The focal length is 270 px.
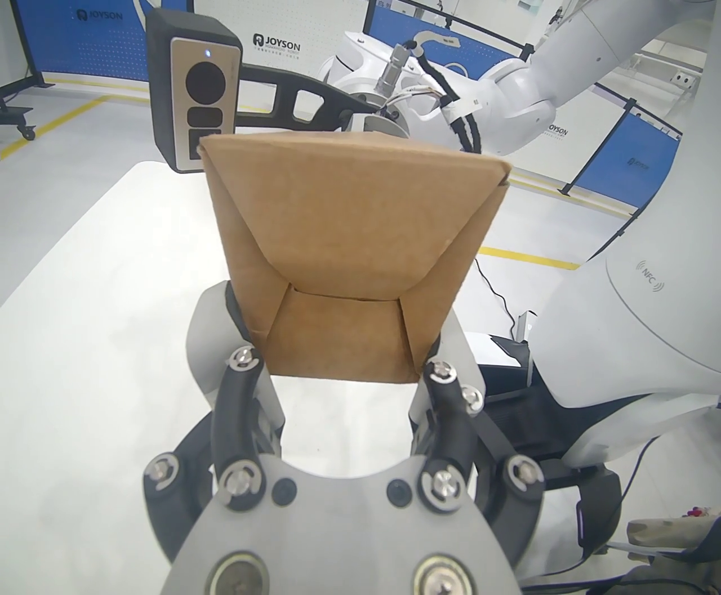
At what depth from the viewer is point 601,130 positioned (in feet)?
9.061

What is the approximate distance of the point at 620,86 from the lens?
2.434m

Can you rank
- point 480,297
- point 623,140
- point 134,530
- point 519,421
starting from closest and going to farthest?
point 134,530, point 519,421, point 480,297, point 623,140

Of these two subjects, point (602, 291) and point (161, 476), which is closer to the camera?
point (161, 476)

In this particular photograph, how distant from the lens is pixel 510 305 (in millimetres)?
1575

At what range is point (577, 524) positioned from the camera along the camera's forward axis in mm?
517

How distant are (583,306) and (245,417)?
18.04 inches

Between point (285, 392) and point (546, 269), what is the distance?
2.286 metres

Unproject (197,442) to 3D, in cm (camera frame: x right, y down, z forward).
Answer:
(-4.5, 4.3, 8.0)

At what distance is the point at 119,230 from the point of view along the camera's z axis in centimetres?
42.4

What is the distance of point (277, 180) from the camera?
2.73 inches

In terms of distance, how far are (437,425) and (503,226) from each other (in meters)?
2.636

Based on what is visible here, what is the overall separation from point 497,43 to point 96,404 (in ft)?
12.062

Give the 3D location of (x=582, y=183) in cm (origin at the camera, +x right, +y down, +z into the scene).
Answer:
(305.6, -152.4, 327.3)

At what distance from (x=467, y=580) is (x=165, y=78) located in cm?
19.0

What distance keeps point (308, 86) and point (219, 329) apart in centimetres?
16.5

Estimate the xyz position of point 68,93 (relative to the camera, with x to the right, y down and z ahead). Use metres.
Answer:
(-2.521, -1.909, 2.152)

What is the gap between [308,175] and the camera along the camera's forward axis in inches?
2.69

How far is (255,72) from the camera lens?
0.142 meters

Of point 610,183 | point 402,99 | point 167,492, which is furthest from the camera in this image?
point 610,183

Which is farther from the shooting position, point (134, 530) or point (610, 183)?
point (610, 183)

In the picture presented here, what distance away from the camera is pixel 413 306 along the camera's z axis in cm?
9.7
